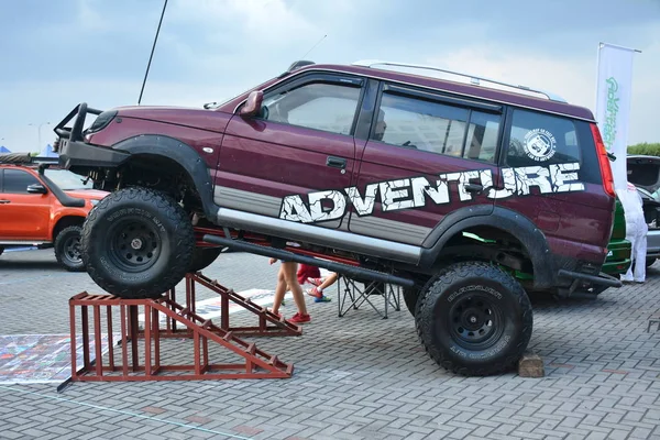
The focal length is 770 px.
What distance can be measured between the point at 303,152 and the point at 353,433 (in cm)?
245

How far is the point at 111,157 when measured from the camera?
6.45m

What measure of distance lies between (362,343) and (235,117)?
115 inches

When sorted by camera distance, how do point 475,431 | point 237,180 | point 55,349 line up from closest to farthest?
point 475,431, point 237,180, point 55,349

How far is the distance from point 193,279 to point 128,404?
7.73 ft

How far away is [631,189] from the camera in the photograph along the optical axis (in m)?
12.3

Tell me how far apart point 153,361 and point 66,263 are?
7397mm

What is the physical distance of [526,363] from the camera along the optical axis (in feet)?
21.9

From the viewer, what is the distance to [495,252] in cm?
711

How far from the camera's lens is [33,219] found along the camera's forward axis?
13.7 meters

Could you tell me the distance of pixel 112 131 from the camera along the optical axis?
21.5ft

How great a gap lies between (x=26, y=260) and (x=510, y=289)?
12600 millimetres

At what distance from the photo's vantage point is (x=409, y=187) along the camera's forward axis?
258 inches

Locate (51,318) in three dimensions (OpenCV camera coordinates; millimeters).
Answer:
(-3437, 1214, 9516)

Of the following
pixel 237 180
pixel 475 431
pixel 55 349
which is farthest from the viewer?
pixel 55 349

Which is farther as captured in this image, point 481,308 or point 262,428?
point 481,308

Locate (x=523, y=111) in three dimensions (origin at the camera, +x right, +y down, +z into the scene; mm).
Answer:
(1701, -955, 6801)

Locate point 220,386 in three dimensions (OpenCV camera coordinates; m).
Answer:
(-0.91, 1.38, 6.41)

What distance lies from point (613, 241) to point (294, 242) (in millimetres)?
5218

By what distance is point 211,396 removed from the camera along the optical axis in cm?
611

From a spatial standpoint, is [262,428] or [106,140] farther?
[106,140]

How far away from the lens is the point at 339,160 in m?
6.54

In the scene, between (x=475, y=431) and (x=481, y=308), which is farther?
(x=481, y=308)
